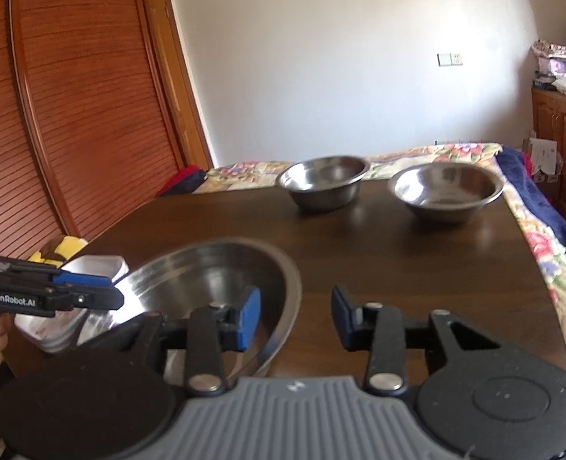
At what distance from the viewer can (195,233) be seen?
1.462 feet

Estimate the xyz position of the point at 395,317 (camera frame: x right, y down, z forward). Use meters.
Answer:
(0.033, 0.026, 0.084)

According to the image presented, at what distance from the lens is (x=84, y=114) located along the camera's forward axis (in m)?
0.970

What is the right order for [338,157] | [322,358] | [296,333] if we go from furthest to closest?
1. [338,157]
2. [296,333]
3. [322,358]

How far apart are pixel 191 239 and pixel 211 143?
92.38 inches

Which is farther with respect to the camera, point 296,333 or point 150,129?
point 150,129

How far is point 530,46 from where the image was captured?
127.7 cm

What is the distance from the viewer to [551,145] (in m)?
1.276

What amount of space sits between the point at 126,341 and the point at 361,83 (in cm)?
219.7

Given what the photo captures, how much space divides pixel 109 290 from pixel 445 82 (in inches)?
85.86

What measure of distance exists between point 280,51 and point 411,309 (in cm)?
224.0

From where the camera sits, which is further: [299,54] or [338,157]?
[299,54]

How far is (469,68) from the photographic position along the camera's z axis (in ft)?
5.156

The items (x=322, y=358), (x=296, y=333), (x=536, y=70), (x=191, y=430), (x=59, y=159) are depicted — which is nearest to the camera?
(x=191, y=430)

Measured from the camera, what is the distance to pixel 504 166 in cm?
97.3

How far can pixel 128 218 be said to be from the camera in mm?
610

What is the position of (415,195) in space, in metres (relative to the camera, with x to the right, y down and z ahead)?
(0.160, -0.042, 0.349)

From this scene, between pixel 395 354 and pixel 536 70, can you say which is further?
pixel 536 70

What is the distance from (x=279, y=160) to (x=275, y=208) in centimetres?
205.8

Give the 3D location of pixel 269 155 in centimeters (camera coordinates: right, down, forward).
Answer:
(-11.0, -60.6, 245.1)

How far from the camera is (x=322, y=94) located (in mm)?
2055

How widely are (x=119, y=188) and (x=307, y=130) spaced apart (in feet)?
4.924

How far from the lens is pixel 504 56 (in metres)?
1.413
